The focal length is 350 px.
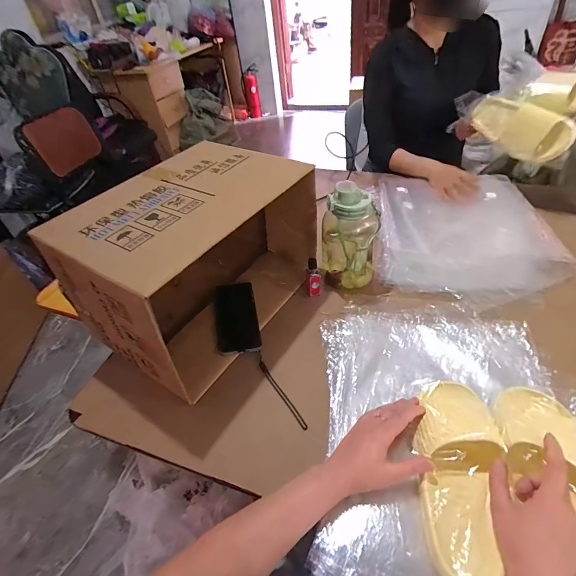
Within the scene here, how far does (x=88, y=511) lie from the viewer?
44.06 inches

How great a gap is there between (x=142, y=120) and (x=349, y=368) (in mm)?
2578

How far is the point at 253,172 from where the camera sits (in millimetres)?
624

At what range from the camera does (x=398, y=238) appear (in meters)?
0.797

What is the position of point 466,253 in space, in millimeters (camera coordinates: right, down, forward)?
(390, -76, 757)

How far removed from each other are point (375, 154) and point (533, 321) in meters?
0.750

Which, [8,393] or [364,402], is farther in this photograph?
[8,393]

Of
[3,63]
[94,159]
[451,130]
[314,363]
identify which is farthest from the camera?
[94,159]

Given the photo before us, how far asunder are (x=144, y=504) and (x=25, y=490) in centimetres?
48.8

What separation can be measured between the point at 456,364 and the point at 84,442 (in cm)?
137.2

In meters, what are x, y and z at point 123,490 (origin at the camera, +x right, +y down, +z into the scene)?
(-0.506, 0.624, 1.069)

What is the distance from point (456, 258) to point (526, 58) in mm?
2011

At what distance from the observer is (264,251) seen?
0.799m

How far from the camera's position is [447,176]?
0.976 metres

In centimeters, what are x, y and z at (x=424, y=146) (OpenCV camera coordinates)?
(43.3, -44.6, 109.7)

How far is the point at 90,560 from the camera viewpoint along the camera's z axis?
1013mm

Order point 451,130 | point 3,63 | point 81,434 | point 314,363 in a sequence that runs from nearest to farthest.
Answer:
point 314,363 < point 451,130 < point 81,434 < point 3,63

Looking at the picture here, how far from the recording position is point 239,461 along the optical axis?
558 mm

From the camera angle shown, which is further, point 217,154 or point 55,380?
point 55,380

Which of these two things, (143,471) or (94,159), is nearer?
(143,471)

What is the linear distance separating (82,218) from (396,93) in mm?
928

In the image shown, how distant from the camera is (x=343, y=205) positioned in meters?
0.615

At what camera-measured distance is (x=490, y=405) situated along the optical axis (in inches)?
20.87
